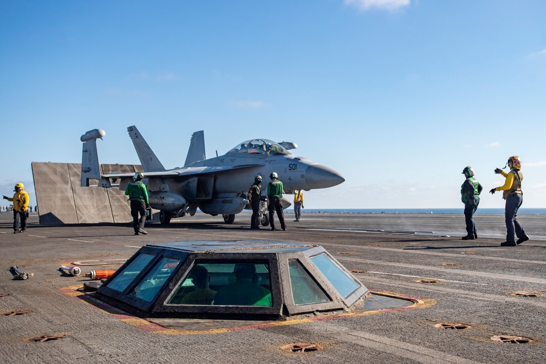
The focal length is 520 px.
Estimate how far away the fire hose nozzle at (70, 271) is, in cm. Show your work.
Endpoints: (60, 269), (81, 270)
Physical span ≈ 30.8 cm
Span in the image = √((81 − 60)² + (270 − 269)²) = 21 px
Depth = focal length × physical span / span in the image = 520 × 30.8 / 21 = 762.7 cm
